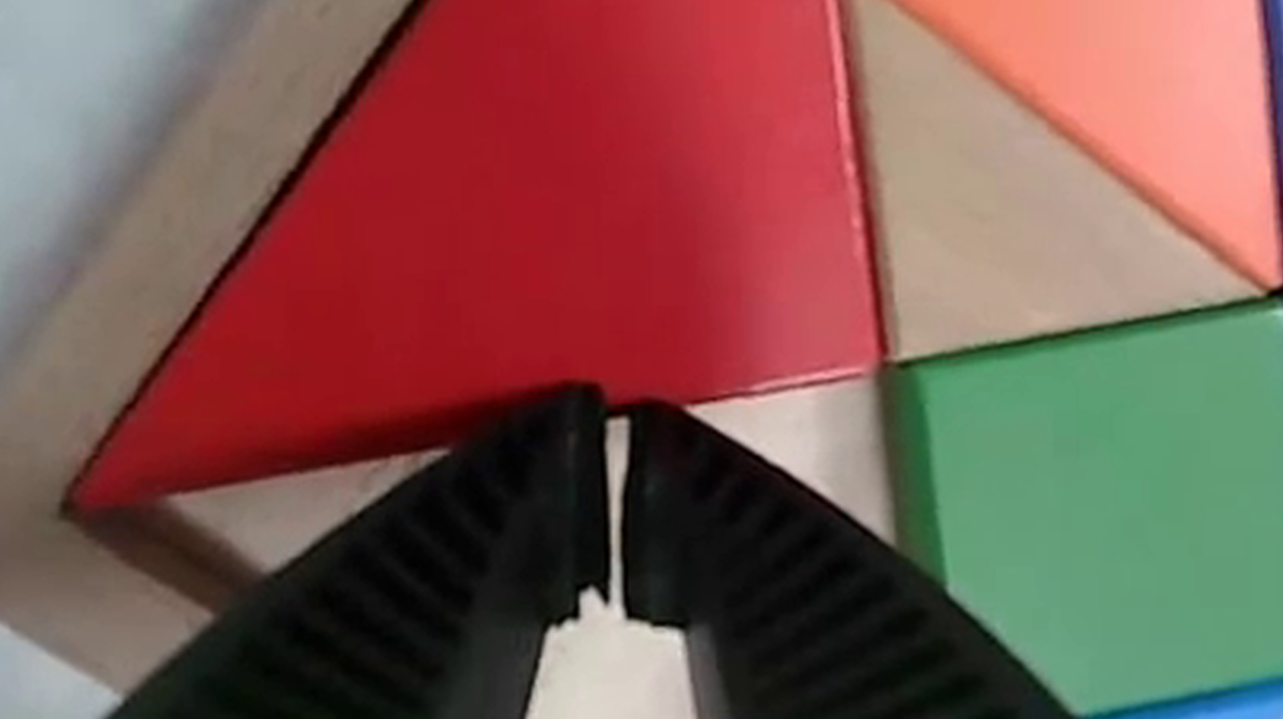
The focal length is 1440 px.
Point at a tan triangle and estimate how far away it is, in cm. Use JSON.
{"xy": [1010, 237], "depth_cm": 12.4}
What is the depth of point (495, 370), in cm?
12.1
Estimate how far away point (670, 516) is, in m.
0.111
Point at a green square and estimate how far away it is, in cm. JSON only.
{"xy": [1103, 481], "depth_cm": 12.7}
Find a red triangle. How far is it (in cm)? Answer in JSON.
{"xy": [587, 179], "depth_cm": 12.0}
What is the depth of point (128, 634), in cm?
12.1
